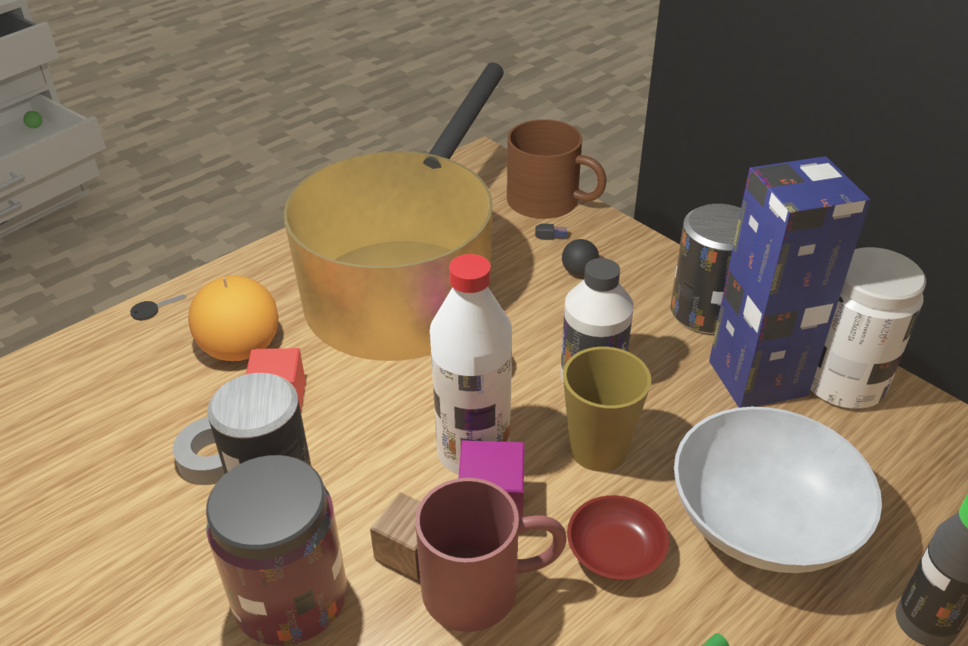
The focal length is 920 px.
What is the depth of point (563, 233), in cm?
103.1
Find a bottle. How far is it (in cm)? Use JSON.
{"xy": [470, 362], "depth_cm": 69.5}
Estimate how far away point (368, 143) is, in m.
2.53
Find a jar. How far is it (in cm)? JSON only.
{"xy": [277, 549], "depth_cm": 59.4}
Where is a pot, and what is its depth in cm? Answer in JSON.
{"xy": [389, 230], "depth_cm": 102.2}
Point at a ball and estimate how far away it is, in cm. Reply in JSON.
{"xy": [578, 256], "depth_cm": 96.1}
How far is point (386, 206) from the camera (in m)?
1.00
